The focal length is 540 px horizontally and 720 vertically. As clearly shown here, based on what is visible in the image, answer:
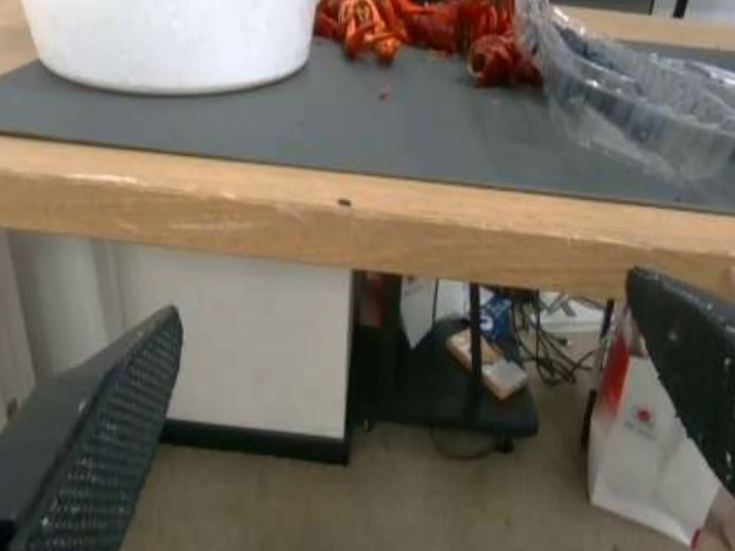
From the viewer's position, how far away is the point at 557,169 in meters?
0.278

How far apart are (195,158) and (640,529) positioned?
46.70 inches

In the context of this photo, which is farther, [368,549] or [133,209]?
[368,549]

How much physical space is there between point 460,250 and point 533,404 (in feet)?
3.681

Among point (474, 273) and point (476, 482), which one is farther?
point (476, 482)

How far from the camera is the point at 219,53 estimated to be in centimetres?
31.5

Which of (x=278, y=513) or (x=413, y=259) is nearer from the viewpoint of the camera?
(x=413, y=259)

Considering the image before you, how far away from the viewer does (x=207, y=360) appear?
1125 millimetres

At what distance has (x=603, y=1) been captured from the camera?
261.0 centimetres

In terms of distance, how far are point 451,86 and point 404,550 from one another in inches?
33.16

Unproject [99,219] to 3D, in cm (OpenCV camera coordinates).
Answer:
(-12.0, -1.9, 23.5)

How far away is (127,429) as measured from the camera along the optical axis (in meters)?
0.092

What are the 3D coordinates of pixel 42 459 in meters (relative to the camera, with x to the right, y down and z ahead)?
(-0.046, 0.019, 0.074)

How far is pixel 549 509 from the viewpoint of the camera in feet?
3.805

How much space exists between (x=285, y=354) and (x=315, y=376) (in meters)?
0.071

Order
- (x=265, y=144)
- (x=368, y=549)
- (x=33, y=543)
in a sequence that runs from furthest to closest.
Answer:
1. (x=368, y=549)
2. (x=265, y=144)
3. (x=33, y=543)

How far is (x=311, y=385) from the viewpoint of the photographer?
1128 mm

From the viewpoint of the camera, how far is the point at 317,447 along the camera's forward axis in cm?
118.1

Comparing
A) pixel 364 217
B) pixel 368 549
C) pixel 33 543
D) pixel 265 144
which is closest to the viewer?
pixel 33 543

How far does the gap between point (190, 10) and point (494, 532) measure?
3.350ft

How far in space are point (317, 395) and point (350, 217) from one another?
0.937 m

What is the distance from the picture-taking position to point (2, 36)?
1.329 feet

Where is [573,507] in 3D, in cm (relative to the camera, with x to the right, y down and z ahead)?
(44.2, 37.3, 116.5)
